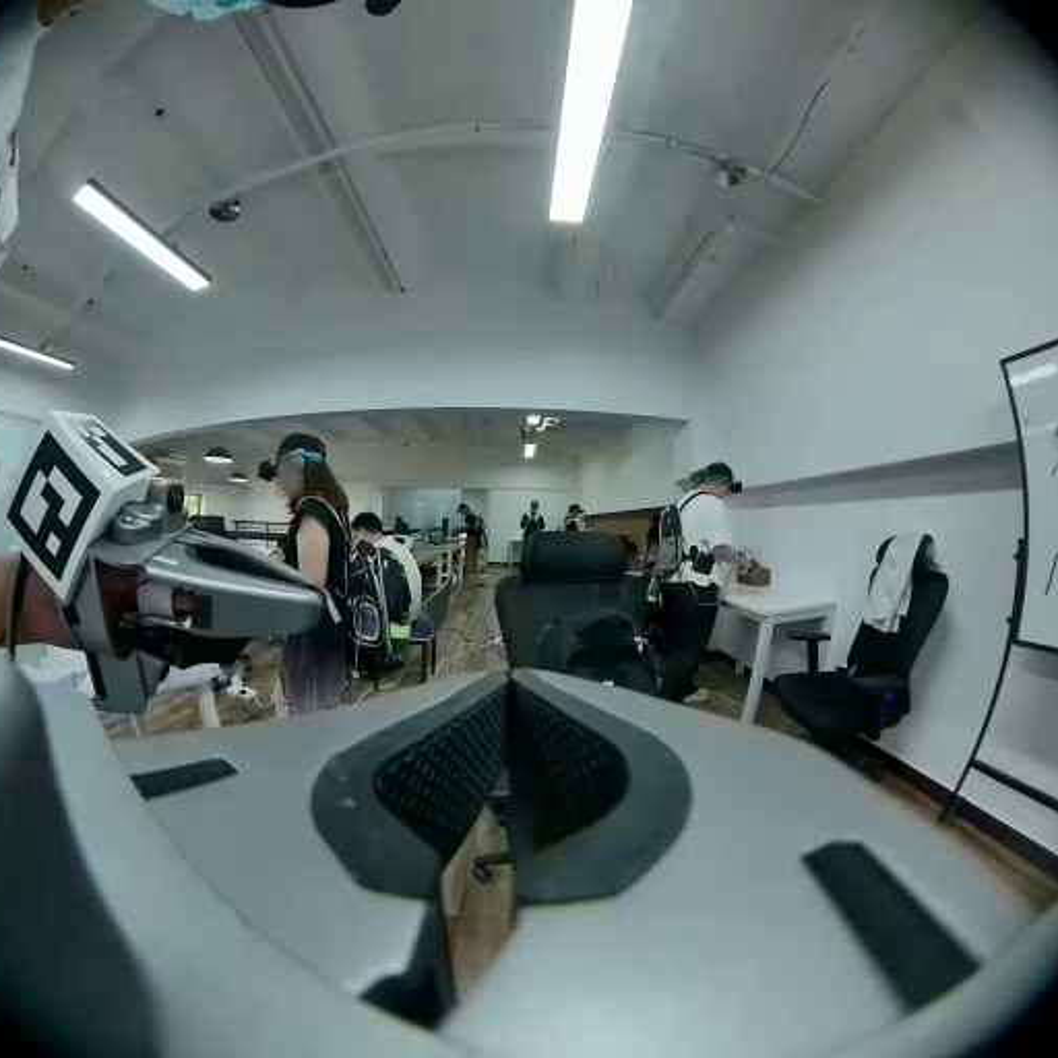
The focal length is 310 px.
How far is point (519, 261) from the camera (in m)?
2.283
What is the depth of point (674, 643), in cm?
166.1
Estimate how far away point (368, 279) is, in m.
2.537
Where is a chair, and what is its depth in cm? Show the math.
Pixel: (573, 579)
Opposite edges: (496, 614), (627, 568)
Size in the image = √((627 - 496)² + (614 - 568)²) = 139 px
True size ≈ 47.0 cm
Depth = focal length × true size / size in the image = 310 × 47.0 / 139 = 104.8 cm
